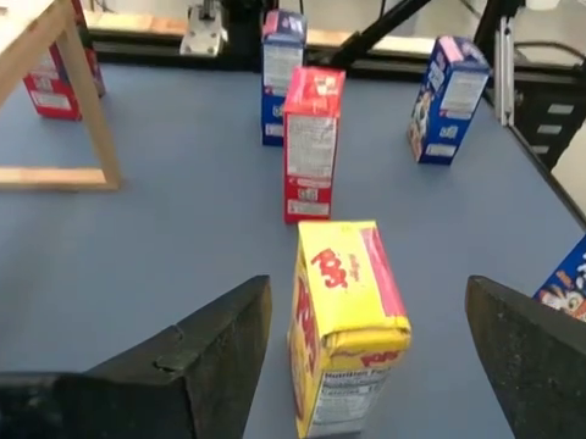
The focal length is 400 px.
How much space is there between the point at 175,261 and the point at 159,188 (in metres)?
0.092

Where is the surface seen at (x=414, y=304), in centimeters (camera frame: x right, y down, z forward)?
(9.9, 6.9, 31.4)

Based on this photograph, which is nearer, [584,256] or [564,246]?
[584,256]

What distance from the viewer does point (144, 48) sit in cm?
55.9

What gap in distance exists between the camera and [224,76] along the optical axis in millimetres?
552

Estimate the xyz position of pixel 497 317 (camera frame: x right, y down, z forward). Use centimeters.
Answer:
(4.6, 2.2, 8.4)

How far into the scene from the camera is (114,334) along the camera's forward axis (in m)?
0.285

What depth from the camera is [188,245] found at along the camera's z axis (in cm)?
34.4

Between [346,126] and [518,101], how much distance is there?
0.339 meters

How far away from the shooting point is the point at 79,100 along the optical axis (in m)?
0.325

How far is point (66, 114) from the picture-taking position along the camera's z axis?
0.450 meters

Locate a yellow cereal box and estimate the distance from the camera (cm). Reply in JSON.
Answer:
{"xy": [343, 320], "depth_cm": 16.2}

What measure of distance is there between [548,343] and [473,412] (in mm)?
232

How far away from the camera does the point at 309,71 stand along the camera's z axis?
320 millimetres

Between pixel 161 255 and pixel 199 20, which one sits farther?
pixel 199 20

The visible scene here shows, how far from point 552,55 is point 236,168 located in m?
0.652

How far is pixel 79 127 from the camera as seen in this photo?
1.468 feet

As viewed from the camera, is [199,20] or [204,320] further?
[199,20]
